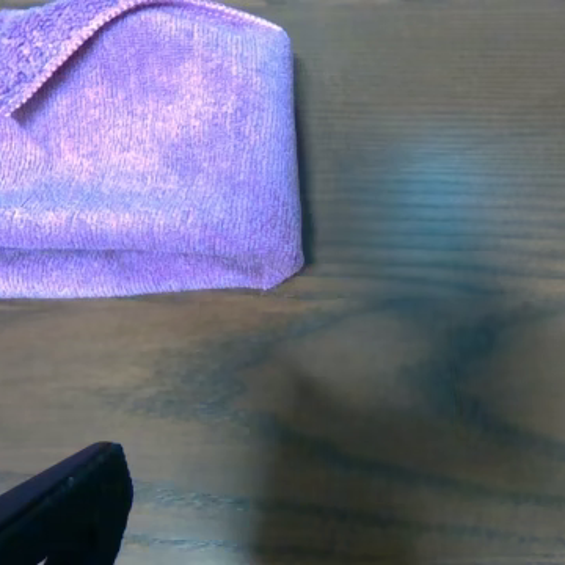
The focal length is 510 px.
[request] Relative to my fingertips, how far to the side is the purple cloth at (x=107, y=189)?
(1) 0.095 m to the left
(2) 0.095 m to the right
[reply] 1
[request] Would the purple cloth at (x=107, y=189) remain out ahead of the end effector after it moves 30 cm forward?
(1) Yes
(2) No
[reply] 2
